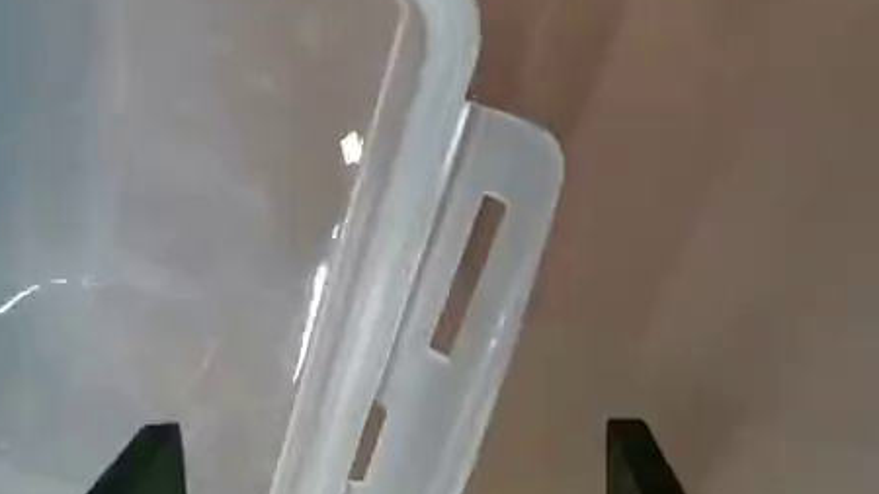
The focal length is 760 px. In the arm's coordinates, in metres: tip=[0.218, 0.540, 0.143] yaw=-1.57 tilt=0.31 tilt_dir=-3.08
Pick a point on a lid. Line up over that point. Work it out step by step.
Lid: pixel (161, 129)
Spot straight below the gripper: (408, 300)
Offset right in the image ≈ -0.090 m
Offset up in the image ≈ 0.015 m
Image right, in the arm's axes = (cos(yaw), sin(yaw)) = (cos(-1.57), sin(-1.57)) = (0.001, -1.000)
Image up, in the arm's axes = (-sin(yaw), cos(yaw)) = (1.000, 0.001)
Move = offset right × image right + offset up × image up = -0.090 × (0.001, -1.000) + 0.015 × (1.000, 0.001) = (0.015, 0.090) m
Goal = tip + move = (0.218, 0.540) + (0.015, 0.090) = (0.233, 0.630) m
Distance to move = √(0.015² + 0.090²) = 0.091 m
Lined up already (within 0.02 m)? 0.091 ≥ 0.02, so no
